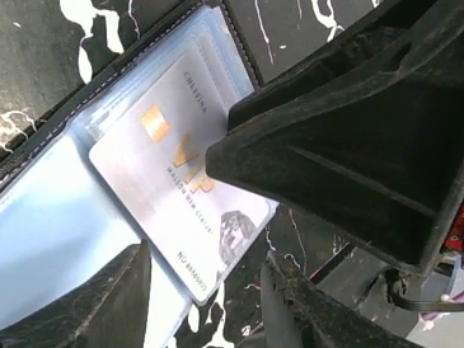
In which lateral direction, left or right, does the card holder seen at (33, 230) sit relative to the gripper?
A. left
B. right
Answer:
A
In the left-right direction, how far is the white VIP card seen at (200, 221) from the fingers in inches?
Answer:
Left: 0.1 in
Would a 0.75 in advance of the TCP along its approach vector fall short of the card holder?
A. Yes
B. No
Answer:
B
